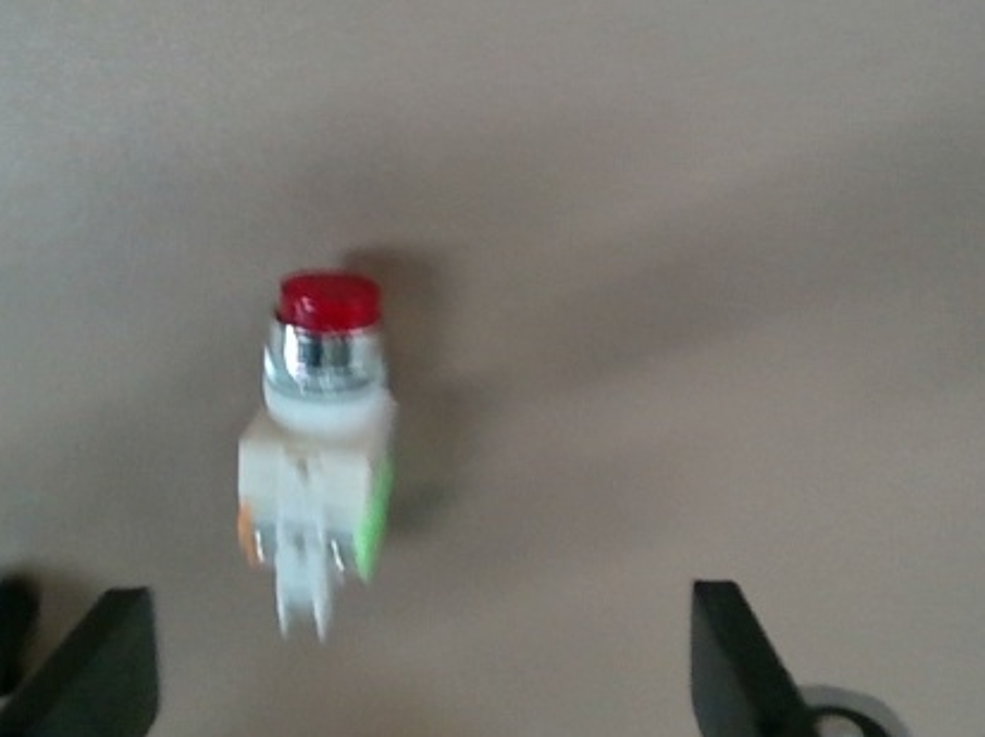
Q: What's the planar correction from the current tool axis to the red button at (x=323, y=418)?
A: It's 27 millimetres to the left and 22 millimetres up.
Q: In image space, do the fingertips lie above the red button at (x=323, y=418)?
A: No.
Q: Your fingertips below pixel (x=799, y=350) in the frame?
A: Yes.
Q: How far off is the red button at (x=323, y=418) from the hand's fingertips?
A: Looks like 58 millimetres.
